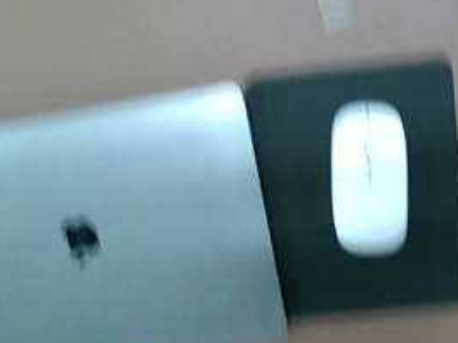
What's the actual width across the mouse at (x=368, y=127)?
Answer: 59 millimeters
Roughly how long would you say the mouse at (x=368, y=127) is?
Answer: 128 millimeters
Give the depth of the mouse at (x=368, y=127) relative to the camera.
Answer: 529 millimeters
